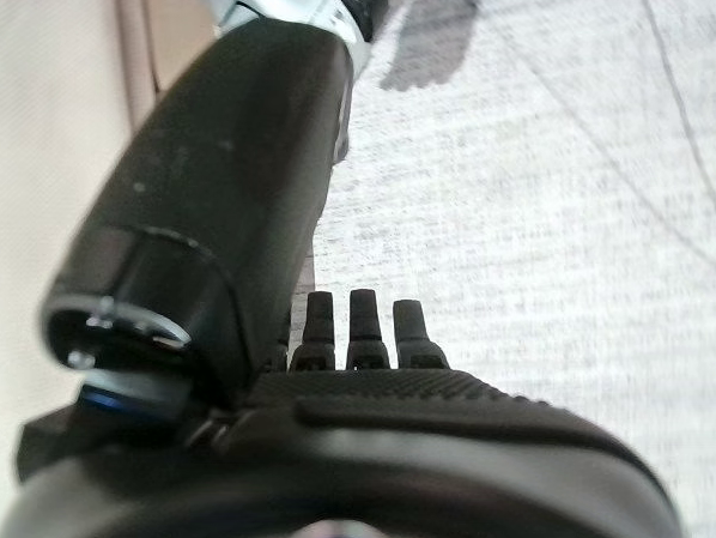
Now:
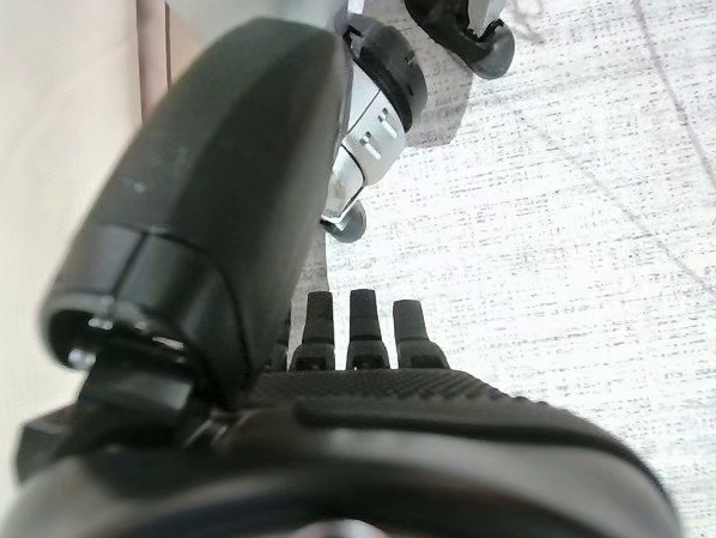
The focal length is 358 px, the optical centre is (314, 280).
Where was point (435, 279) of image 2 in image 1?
[413, 204]
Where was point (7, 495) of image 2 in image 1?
[23, 374]
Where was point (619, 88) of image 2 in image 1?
[608, 7]
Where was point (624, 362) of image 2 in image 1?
[577, 283]
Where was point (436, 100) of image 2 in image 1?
[424, 9]
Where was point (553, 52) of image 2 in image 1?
out of view
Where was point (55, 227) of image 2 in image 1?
[40, 131]
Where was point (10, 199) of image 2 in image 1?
out of view
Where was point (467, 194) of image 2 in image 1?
[450, 117]
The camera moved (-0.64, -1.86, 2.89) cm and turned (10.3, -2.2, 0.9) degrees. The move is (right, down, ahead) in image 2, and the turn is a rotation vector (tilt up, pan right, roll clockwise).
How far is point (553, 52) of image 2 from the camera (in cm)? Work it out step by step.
In image 1: out of view, so can't triangulate
Estimated depth ≈ 51.1 cm
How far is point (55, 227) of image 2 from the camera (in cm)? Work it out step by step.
In image 1: (40, 131)
Lens distortion: small
Without the rotation = (40, 131) rotated by (-10.3, 2.2, -0.9) degrees = (73, 209)
Disparity in x = 73 - 55 = 18 px
Pixels from centre = 73 - 314 = -241 px
Depth = (focal length * move right - pixels from centre * move ahead) / disparity = (358 * (-0.64) - (-241) * 2.89) / 18 = (-229.12 - (-696.49)) / 18 = 467.37 / 18 = 26.0 cm
